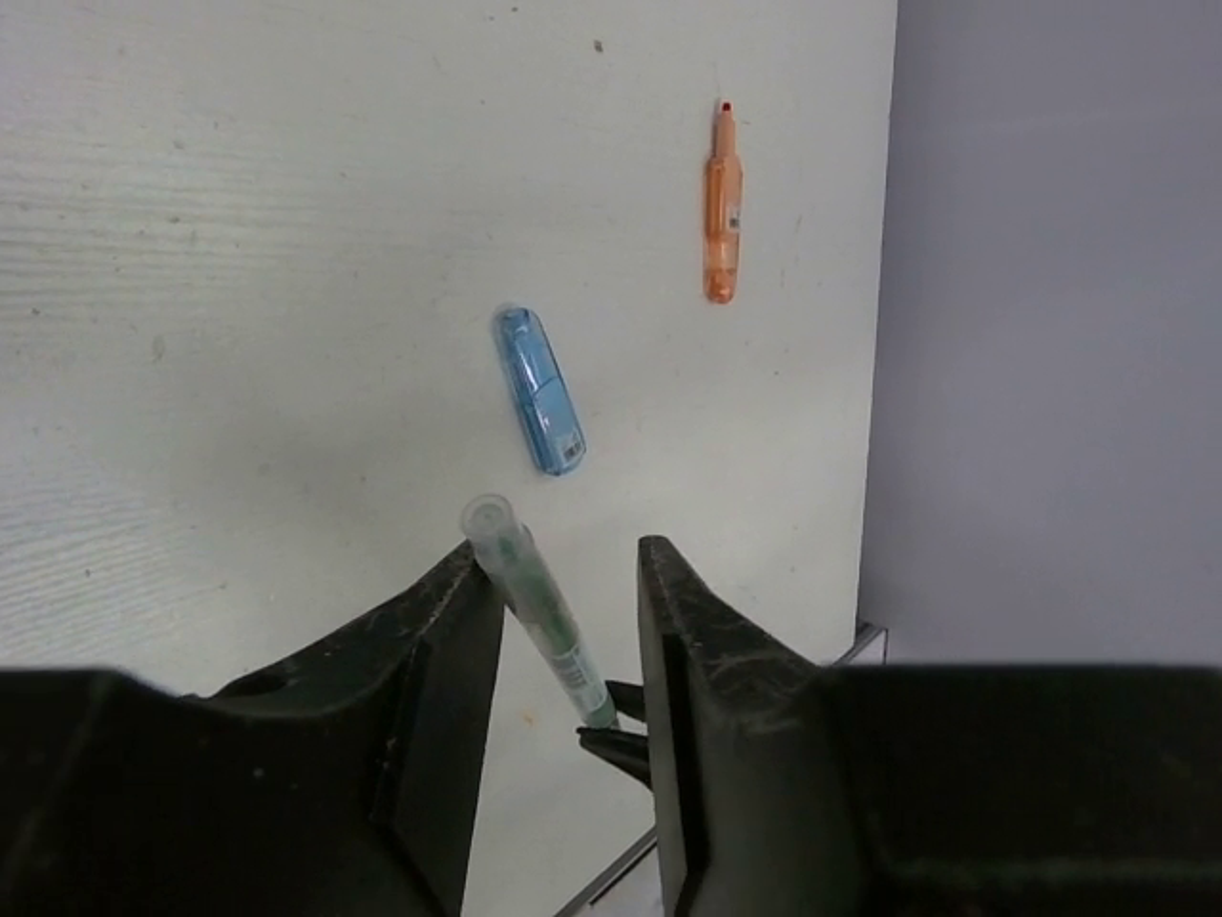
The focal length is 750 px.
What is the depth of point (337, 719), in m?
0.069
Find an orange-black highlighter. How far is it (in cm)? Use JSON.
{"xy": [722, 172], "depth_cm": 44.1}
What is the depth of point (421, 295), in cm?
30.9
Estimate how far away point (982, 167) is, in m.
0.656
